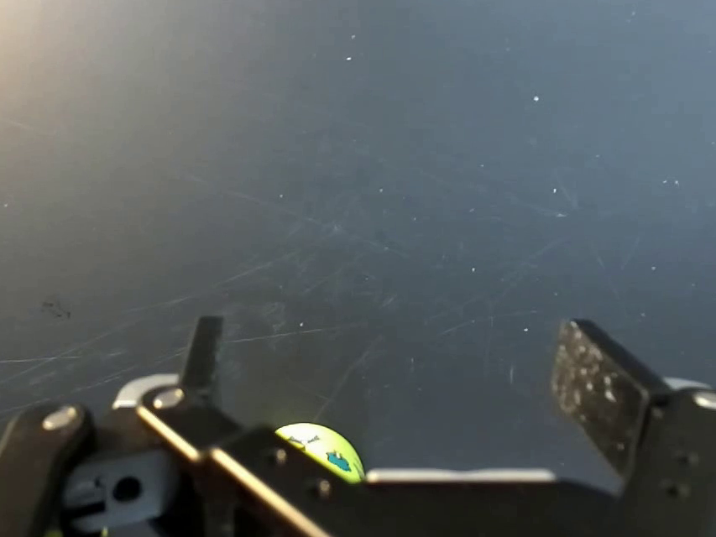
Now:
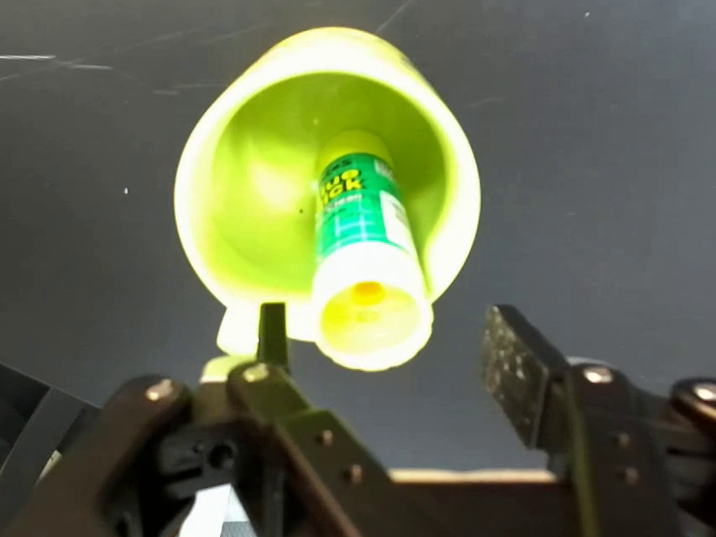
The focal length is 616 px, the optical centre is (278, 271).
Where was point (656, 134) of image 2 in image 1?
[482, 435]
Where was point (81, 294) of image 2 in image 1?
out of view
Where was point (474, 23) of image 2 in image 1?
[363, 406]
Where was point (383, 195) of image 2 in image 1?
out of view
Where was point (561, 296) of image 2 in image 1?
hidden
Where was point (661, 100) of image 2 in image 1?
[476, 418]
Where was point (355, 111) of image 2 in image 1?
hidden
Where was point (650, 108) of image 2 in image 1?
[473, 423]
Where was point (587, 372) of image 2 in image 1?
on the gripper
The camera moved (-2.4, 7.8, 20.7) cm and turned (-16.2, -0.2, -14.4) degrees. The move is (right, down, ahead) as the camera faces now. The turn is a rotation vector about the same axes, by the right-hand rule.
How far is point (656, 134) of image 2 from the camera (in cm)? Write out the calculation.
In image 1: (482, 435)
Lens distortion: small
Without the rotation = (482, 435) rotated by (16.2, 0.2, 14.4) degrees = (451, 302)
Shift in x = 451 - 656 = -205 px
Pixels from centre = 451 - 278 = 173 px
Depth = (focal length * move right - pixels from centre * move ahead) / shift = (616 * (-2.4) - 173 * 20.7) / (-205) = (-1478.4 - 3581.1) / (-205) = -5059.5 / (-205) = 24.7 cm
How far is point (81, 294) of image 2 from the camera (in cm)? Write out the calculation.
In image 1: out of view, so can't triangulate
Depth by eye ~ 30.9 cm
